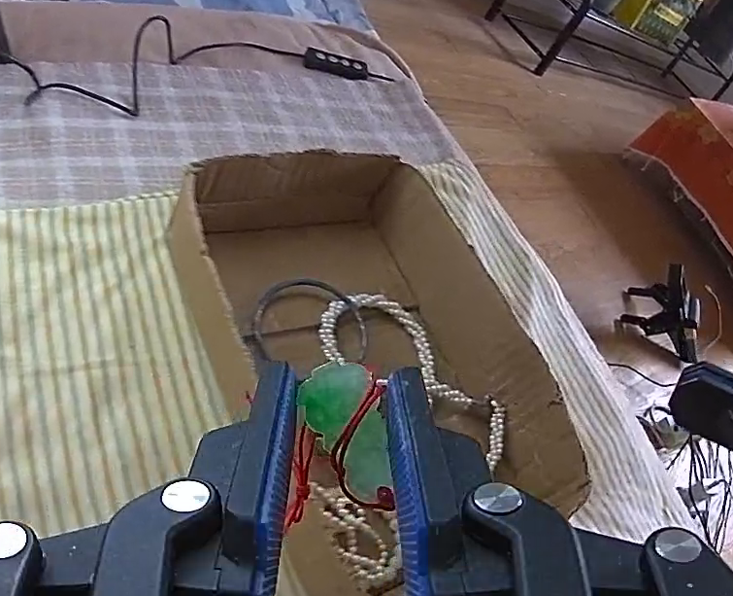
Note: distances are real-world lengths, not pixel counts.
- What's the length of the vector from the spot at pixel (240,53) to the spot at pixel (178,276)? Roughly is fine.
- approx. 28 centimeters
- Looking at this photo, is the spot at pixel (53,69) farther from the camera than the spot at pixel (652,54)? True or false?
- false
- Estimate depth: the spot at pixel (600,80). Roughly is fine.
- approx. 205 centimeters
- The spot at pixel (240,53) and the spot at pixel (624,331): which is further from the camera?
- the spot at pixel (624,331)
